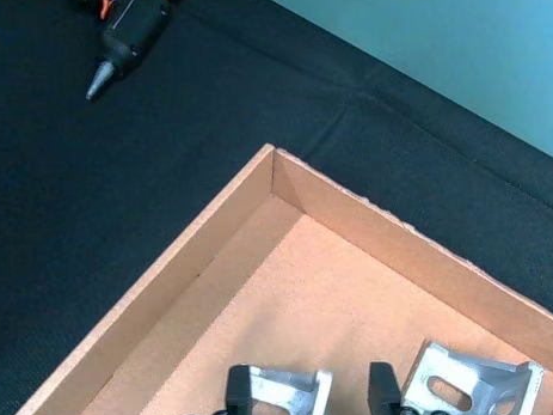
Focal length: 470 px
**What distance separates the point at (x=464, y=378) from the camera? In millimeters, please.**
about 226 mm

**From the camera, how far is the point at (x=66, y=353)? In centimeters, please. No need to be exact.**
about 22 cm

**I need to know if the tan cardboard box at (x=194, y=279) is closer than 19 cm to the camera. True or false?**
false

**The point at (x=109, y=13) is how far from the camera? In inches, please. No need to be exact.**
about 12 in

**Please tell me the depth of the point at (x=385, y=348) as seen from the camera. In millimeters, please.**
about 233 mm

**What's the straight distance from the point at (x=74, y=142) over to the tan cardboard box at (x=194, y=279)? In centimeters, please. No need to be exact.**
about 12 cm

